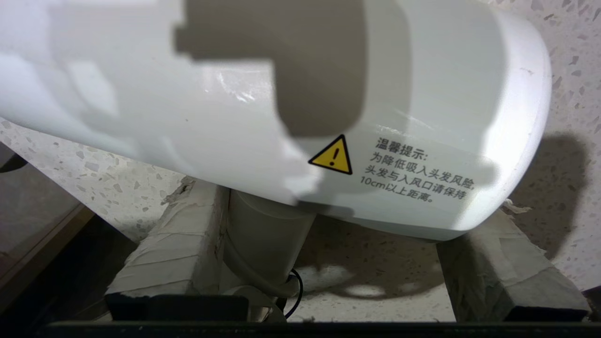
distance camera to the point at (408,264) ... 0.186 m.
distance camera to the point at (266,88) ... 0.068 m.
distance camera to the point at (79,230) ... 1.010 m.
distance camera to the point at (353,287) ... 0.199 m.
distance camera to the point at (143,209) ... 0.160 m.
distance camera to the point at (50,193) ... 1.217 m.
